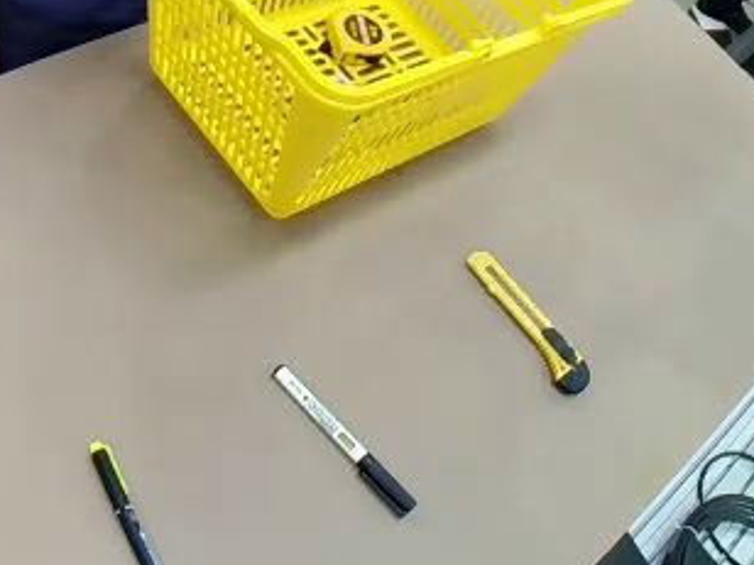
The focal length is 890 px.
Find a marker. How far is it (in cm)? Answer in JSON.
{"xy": [370, 470], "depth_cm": 60.8}
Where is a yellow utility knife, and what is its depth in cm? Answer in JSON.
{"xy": [571, 375], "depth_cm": 71.4}
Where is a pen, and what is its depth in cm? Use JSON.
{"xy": [104, 458], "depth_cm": 53.7}
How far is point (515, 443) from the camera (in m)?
0.675
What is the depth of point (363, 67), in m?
0.799
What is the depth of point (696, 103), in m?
1.006
